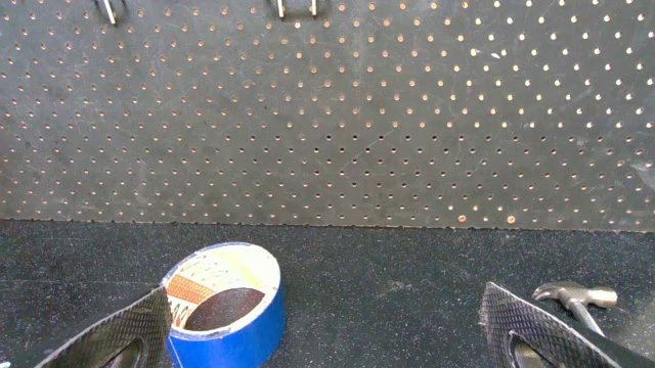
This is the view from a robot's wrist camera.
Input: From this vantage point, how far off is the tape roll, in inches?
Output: approximately 12 inches
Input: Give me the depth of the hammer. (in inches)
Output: approximately 10 inches
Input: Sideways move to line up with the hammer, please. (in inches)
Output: right by 8 inches
